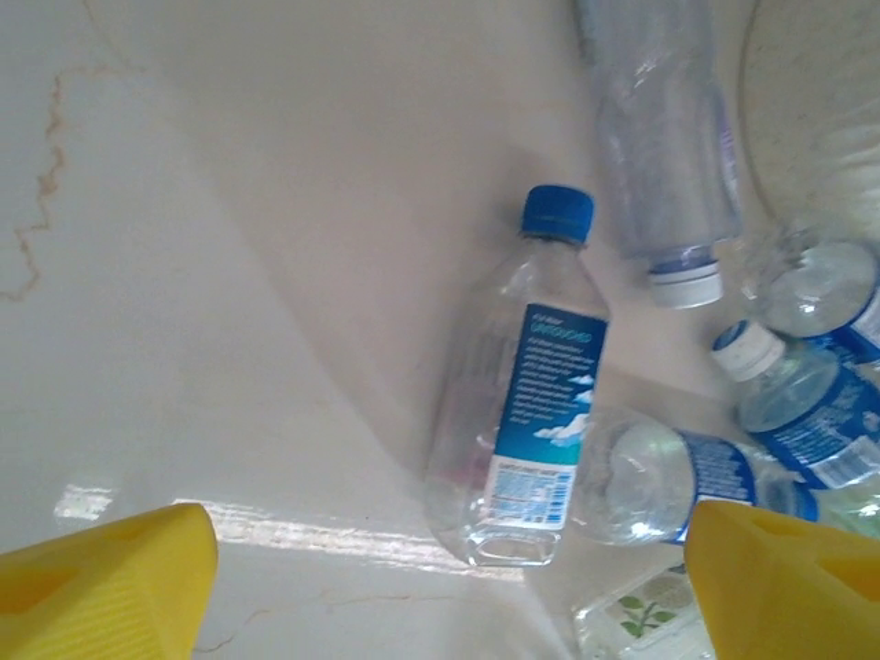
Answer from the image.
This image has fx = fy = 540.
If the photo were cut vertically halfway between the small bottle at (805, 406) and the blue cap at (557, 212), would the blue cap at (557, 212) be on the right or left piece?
left
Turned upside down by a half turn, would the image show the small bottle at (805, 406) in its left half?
yes
